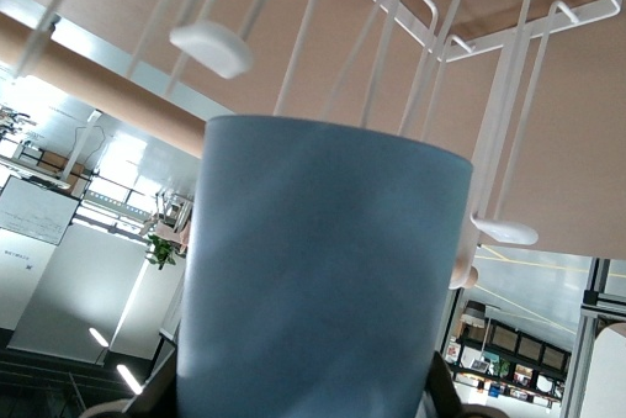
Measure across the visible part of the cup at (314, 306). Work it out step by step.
Real size ~ 6.4 cm
Edges: (184, 289), (439, 324)
Size in pixels = sqrt((439 - 184)**2 + (324 - 289)**2) = 257 px
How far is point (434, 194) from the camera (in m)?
0.109
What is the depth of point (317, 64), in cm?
45.8
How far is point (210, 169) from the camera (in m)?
0.113
